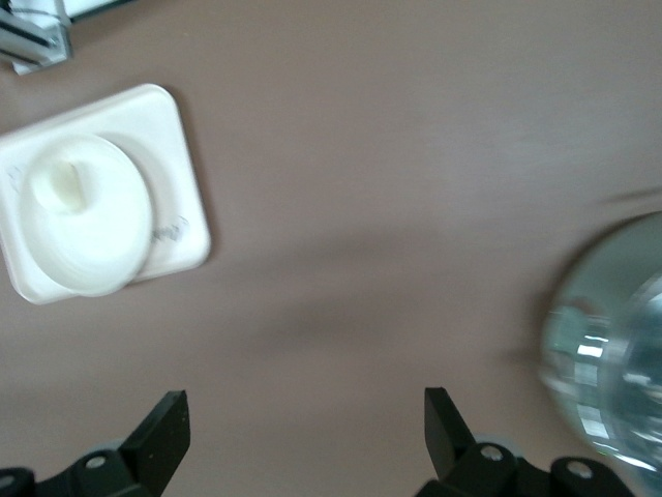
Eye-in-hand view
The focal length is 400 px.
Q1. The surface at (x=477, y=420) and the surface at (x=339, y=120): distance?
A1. 14.1 in.

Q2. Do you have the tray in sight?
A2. Yes.

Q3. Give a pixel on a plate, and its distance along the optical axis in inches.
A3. (x=99, y=242), 20.3 in

